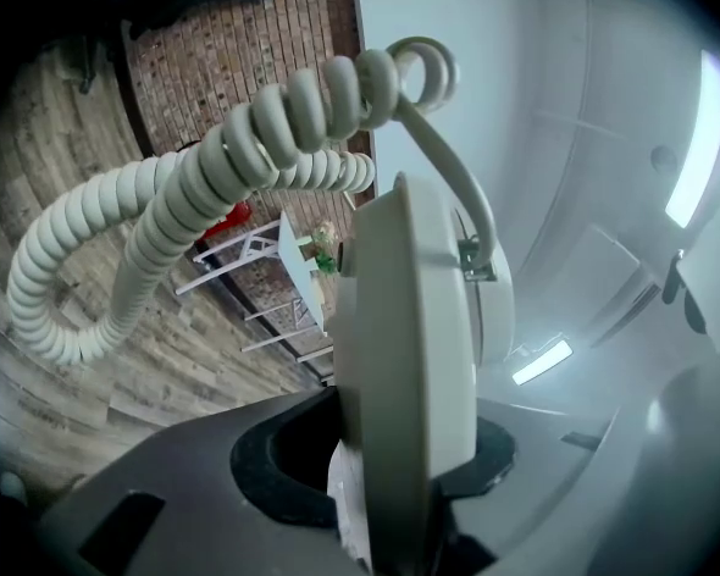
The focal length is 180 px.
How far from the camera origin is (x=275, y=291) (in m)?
1.786

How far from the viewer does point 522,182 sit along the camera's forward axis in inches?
52.36

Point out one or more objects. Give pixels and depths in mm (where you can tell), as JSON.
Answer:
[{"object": "coiled cord", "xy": [200, 193]}, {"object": "telephone", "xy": [409, 352], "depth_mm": 54}]

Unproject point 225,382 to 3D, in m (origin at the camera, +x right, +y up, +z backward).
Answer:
(-1.068, -0.728, -1.177)

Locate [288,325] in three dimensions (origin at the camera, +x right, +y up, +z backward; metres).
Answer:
(-0.890, -0.457, -2.200)

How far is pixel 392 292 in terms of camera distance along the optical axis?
0.062m

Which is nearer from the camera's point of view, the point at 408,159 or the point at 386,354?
the point at 386,354

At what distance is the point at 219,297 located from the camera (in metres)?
1.456

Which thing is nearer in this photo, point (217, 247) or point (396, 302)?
point (396, 302)

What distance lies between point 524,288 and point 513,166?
1.436 m

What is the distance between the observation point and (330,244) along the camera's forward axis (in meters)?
1.587

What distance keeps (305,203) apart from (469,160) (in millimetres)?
1308

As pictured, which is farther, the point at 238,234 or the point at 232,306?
the point at 232,306

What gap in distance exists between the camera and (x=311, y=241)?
1512mm

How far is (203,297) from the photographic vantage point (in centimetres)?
125.8

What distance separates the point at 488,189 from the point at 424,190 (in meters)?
1.924

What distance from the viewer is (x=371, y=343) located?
0.210 feet

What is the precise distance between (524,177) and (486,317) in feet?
7.470
